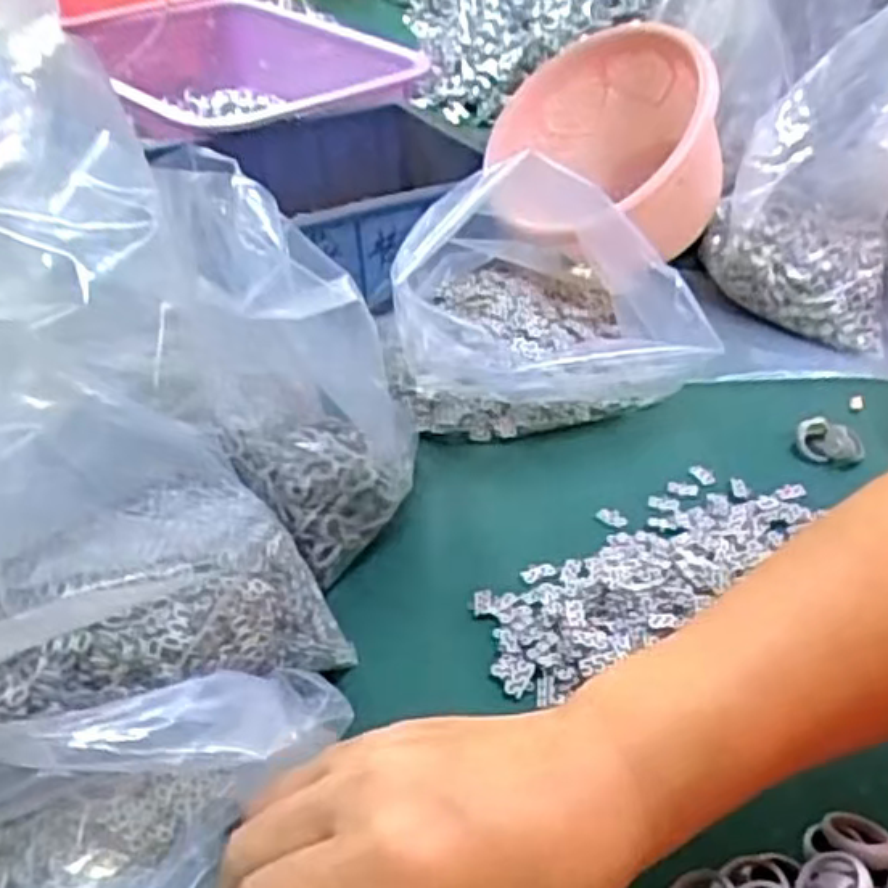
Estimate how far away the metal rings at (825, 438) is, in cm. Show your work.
Endpoints: (795, 445), (863, 445)
Actual size: about 3.4 cm
Size in the image = 863 - 795 = 68 px
Focal length: about 990 px
Distance from the camera = focal length * actual size / size in the image = 990 * 3.4 / 68 = 49.5 cm
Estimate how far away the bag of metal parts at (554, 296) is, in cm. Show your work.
Endpoints: (386, 345), (723, 345)
Actual size: about 18.0 cm
Size in the image = 723 - 386 = 337 px
Distance from the camera = focal length * actual size / size in the image = 990 * 18.0 / 337 = 52.9 cm
